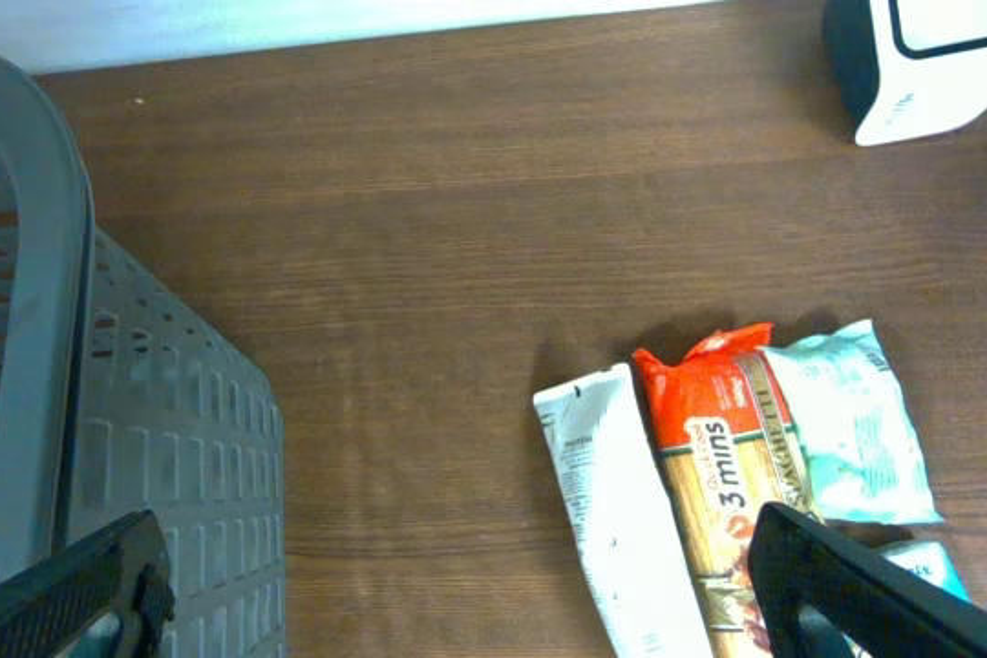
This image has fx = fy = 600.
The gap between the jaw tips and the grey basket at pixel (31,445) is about 10.9 centimetres.
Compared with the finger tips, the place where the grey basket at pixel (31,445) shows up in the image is higher.
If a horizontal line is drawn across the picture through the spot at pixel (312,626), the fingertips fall above it.
